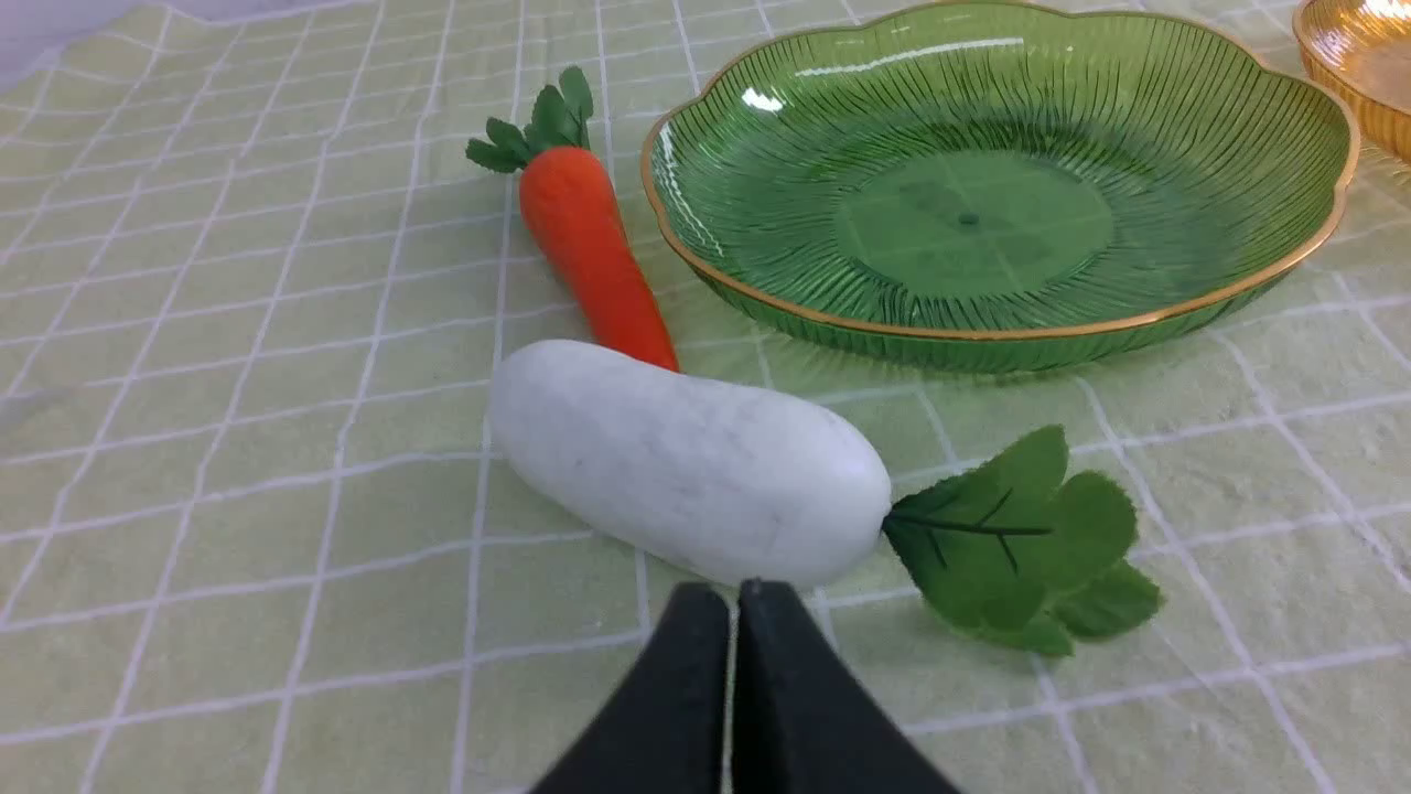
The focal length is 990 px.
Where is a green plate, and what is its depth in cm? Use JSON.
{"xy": [977, 185], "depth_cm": 40.8}
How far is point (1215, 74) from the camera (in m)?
0.389
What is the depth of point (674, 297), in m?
0.377
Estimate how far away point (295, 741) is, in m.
0.252
